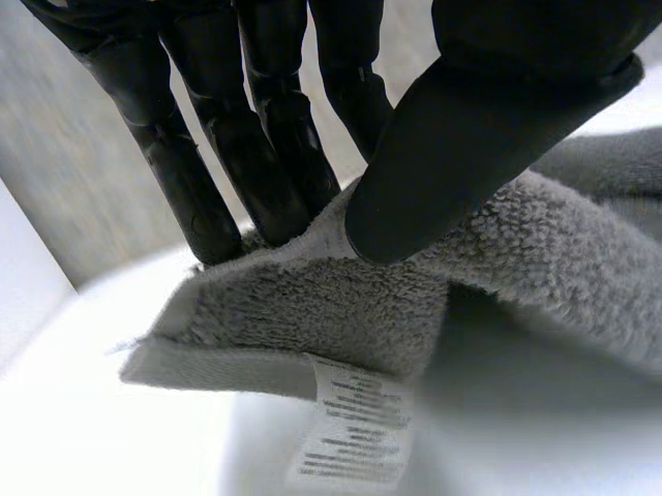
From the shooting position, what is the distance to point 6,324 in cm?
46.3

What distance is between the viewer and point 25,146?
56.4cm

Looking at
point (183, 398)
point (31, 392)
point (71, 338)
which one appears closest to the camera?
point (183, 398)

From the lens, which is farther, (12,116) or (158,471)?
(12,116)

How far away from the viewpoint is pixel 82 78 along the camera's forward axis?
0.55 m

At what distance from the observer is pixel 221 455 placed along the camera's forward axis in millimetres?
213

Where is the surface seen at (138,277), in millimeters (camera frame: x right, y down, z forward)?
(-275, 37, 573)

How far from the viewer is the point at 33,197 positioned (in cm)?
58.8

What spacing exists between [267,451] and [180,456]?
5.4 centimetres

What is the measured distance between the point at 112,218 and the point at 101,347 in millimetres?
295

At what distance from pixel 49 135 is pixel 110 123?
0.08 meters

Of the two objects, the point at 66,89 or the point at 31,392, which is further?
the point at 66,89

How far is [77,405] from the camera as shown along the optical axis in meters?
0.31

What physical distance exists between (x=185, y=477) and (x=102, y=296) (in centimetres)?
41.9

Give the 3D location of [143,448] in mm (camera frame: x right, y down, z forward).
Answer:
(-111, 117, 237)

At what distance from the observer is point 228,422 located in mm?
235

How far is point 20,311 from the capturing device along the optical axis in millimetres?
492
